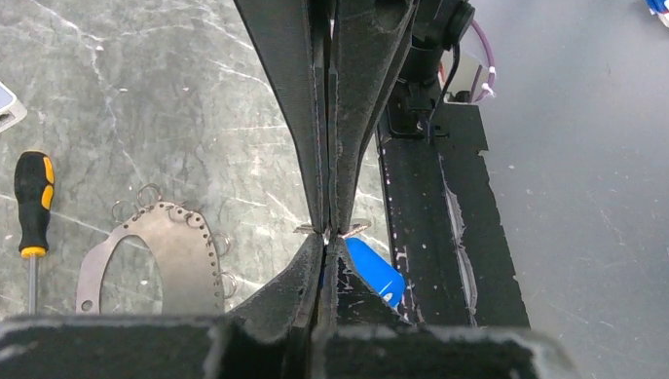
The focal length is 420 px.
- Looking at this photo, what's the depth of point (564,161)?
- 47.4 centimetres
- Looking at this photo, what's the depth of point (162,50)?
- 50.7 centimetres
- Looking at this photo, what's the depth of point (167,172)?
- 42.6 centimetres
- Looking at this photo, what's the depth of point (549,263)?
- 40.9 centimetres
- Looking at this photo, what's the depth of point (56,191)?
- 40.6 centimetres
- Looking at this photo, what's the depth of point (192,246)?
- 38.9 centimetres
